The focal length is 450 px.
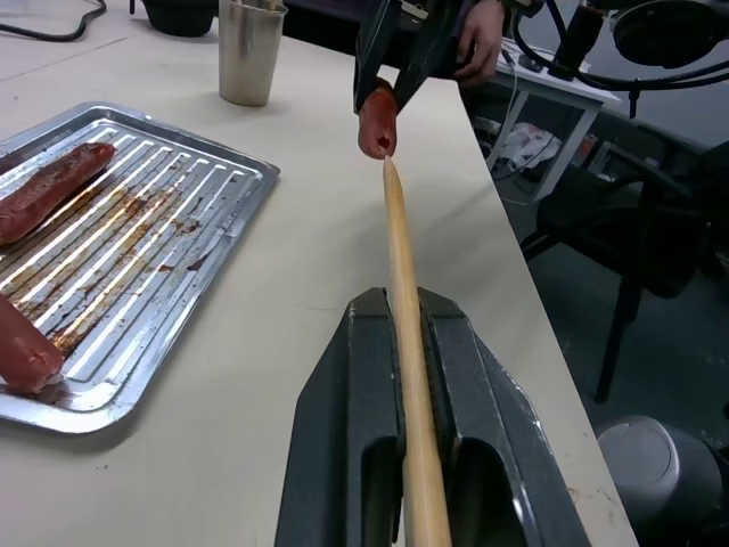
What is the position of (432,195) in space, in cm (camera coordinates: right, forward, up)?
(6.1, 39.1, 7.1)

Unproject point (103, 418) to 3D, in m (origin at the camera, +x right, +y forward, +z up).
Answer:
(-0.094, 0.160, -0.052)

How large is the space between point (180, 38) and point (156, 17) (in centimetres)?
3.3

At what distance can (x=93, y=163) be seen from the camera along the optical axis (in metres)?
0.268

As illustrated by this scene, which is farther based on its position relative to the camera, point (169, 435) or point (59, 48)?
point (59, 48)

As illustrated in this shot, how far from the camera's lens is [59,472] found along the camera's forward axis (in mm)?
147

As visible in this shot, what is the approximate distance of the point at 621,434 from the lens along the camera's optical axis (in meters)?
0.380

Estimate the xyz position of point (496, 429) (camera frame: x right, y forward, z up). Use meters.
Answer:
(0.018, 0.060, -0.021)

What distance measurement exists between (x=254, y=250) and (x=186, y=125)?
16.9 centimetres

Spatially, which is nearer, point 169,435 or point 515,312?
point 169,435

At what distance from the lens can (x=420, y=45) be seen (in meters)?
0.203

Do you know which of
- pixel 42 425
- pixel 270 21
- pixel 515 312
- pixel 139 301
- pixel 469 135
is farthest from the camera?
pixel 469 135

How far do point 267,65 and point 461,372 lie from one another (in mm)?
431

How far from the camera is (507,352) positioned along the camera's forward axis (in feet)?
0.846

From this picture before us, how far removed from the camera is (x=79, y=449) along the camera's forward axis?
0.154 m

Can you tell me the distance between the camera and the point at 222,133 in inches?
14.61

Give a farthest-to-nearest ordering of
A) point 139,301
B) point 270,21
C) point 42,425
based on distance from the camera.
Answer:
point 270,21
point 139,301
point 42,425

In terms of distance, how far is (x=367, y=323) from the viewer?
2.99 inches

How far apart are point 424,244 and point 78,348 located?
0.222 metres

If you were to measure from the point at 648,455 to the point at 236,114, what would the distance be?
459 mm

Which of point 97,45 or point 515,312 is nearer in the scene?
point 515,312

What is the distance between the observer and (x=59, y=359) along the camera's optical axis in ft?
0.548

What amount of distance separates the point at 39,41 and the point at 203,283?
1.291ft
